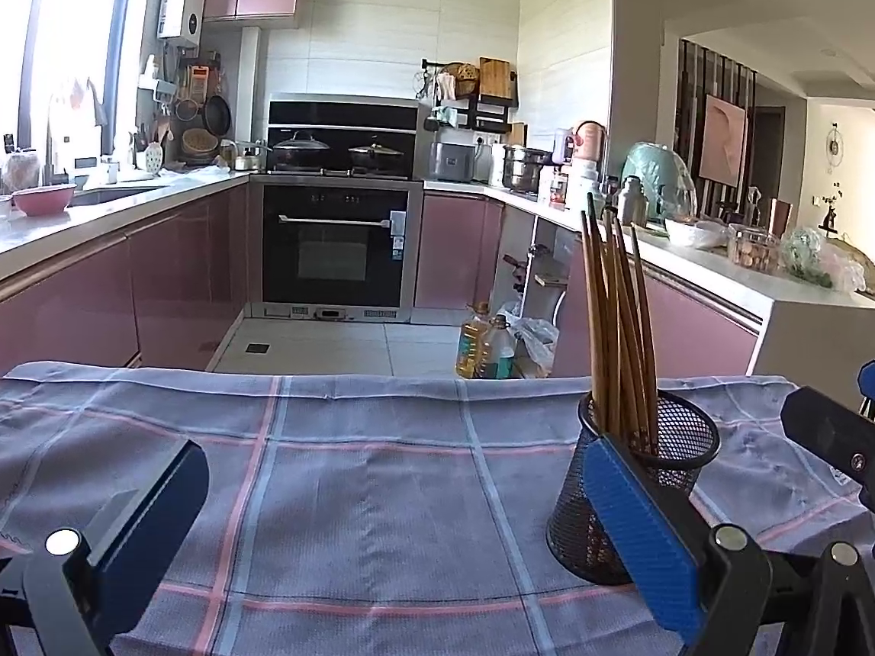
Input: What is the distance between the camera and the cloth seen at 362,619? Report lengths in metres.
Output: Maybe 0.210 m.
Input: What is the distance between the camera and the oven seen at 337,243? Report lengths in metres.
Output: Maybe 2.501 m.
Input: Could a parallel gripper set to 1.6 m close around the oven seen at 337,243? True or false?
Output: true
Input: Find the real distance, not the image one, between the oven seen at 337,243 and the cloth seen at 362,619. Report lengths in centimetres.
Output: About 236.7 cm, straight-line.
